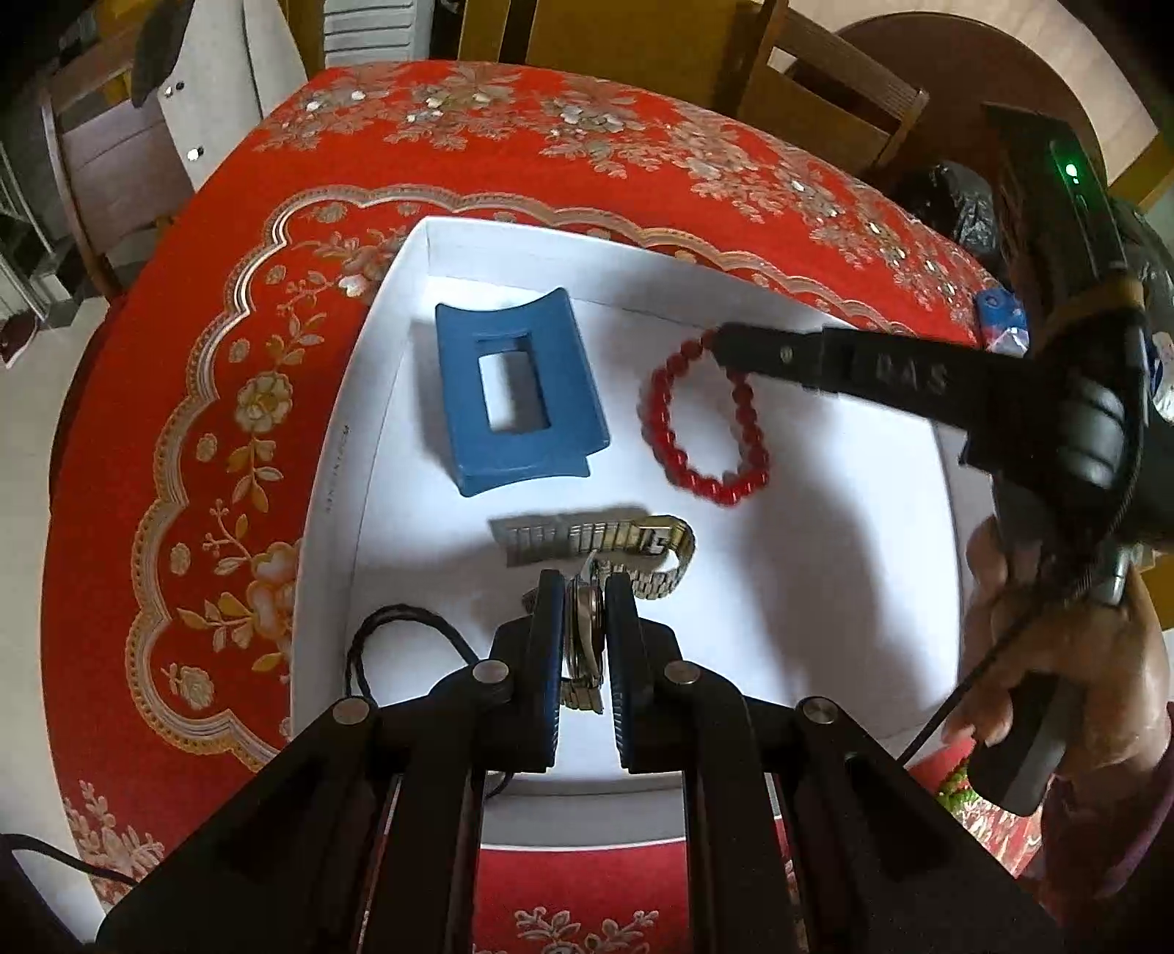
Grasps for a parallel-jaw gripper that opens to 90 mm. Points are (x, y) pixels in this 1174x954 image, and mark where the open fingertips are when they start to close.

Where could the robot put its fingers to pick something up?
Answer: [[404, 397], [610, 409]]

